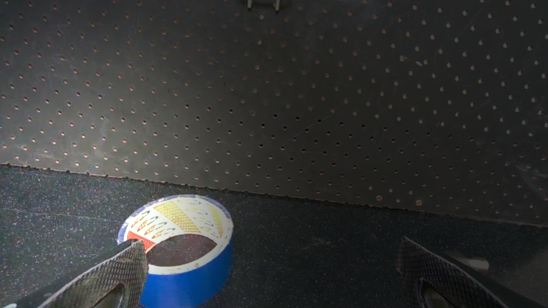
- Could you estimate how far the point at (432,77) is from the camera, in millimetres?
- About 305 millimeters from the camera.
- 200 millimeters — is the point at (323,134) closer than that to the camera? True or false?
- False
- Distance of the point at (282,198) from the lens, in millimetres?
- I'd estimate 360 millimeters.
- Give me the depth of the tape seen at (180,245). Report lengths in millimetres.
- 281 millimeters from the camera.
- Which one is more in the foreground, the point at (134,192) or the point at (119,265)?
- It's the point at (119,265).
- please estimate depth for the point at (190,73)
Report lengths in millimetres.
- It's about 313 millimeters away.
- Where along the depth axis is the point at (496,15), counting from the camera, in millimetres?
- 283 millimeters from the camera.
